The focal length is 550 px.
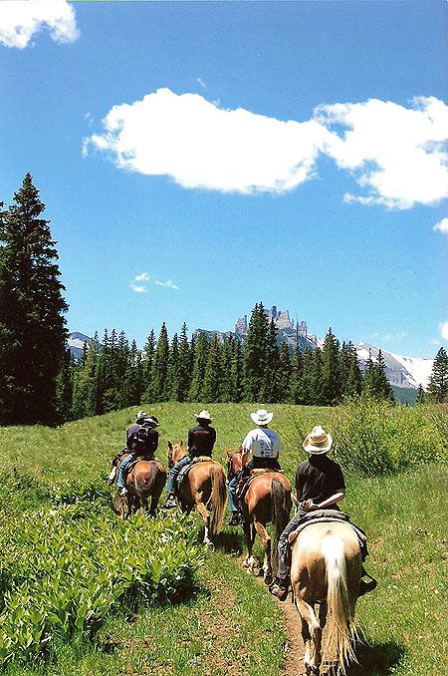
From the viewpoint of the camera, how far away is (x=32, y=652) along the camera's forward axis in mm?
7535

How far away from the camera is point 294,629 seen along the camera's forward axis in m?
9.11

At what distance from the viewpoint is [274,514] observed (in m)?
11.0

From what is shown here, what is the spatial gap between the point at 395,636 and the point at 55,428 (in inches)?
1273

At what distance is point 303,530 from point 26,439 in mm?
25769

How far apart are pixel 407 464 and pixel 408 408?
11.0ft

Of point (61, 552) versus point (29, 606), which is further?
point (61, 552)

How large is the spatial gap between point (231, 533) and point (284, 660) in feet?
23.2

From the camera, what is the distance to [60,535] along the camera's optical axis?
11.4m

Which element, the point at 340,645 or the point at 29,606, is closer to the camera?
the point at 340,645

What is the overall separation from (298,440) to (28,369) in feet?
80.6

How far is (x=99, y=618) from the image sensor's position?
8.30 m

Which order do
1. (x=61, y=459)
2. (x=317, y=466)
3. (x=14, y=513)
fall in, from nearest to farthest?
(x=317, y=466) → (x=14, y=513) → (x=61, y=459)

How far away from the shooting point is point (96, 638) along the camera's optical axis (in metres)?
8.03

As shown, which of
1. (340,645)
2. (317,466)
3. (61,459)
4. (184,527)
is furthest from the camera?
(61,459)

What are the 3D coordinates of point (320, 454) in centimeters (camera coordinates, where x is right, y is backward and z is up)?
(141, -816, -171)

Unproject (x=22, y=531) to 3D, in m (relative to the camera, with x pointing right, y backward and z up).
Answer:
(-4.40, -12.09, -4.22)

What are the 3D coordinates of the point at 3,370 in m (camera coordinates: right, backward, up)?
(-15.40, -38.69, -2.26)

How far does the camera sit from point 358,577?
698cm

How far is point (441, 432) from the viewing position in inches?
789

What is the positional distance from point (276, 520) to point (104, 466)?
630 inches

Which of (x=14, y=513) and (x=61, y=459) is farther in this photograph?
(x=61, y=459)

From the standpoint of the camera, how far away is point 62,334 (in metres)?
40.9
